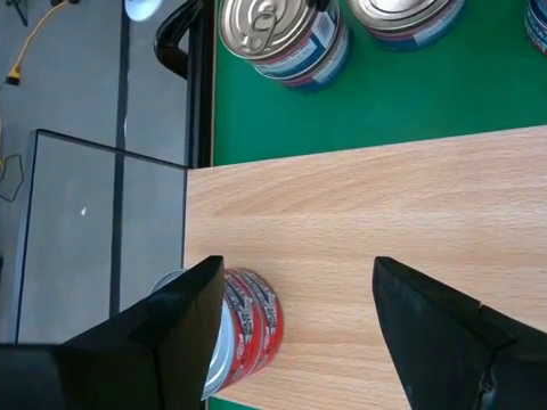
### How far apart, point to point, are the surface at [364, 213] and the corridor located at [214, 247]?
There isn't a corridor in this view.

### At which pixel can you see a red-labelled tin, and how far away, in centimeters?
[247, 325], 23.5cm

